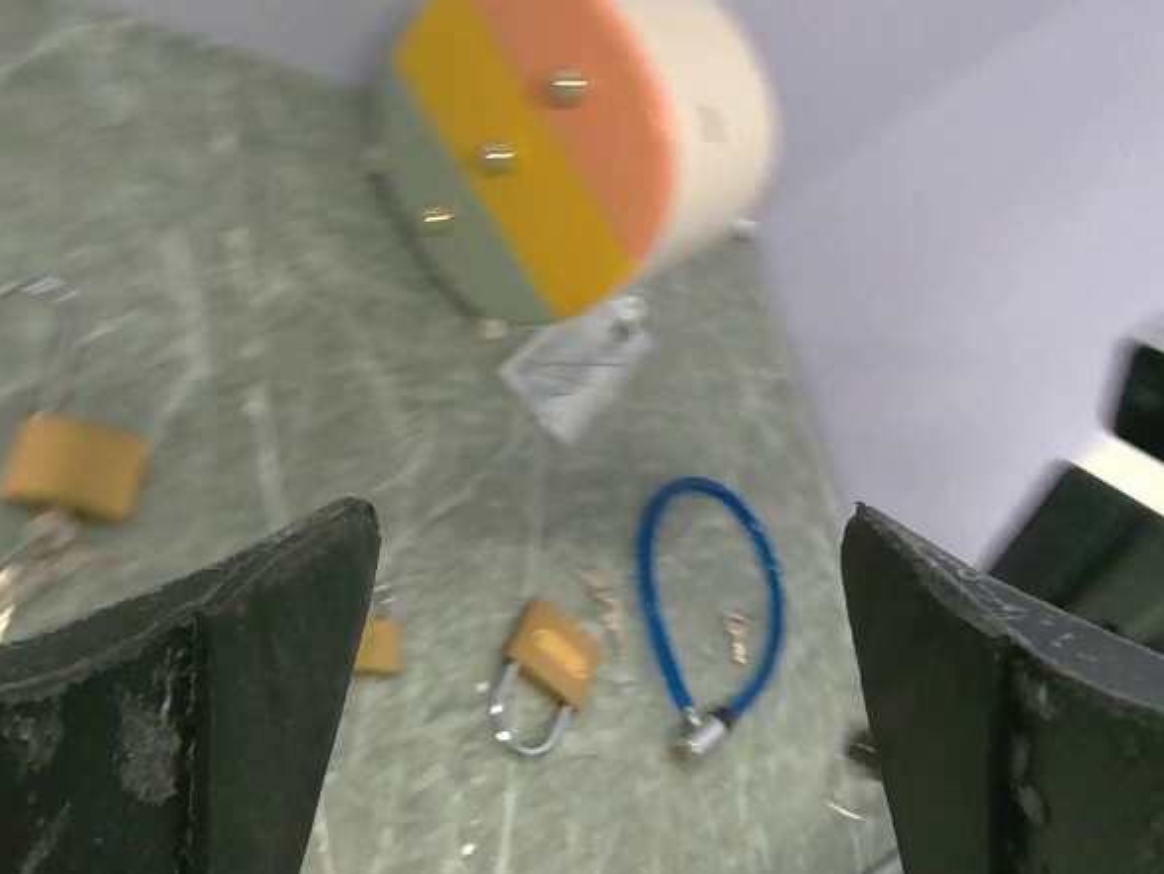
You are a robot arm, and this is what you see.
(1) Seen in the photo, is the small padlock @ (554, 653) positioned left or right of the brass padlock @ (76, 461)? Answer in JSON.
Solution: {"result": "right"}
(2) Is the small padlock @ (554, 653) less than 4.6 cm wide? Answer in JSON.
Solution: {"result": false}
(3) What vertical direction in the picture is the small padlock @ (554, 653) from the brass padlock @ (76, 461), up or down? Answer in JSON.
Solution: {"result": "down"}
